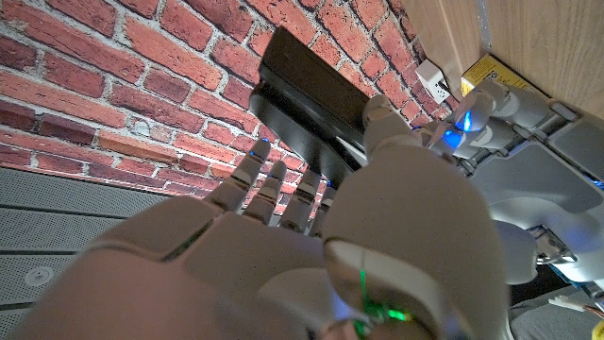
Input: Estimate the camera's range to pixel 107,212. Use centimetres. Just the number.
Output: 117.4
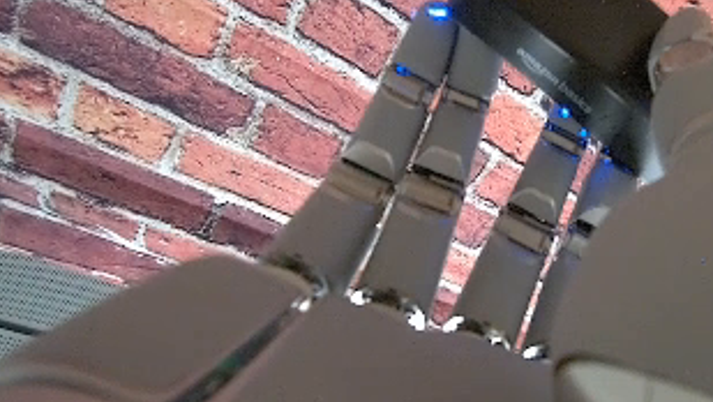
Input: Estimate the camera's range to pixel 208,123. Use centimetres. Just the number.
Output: 59.8
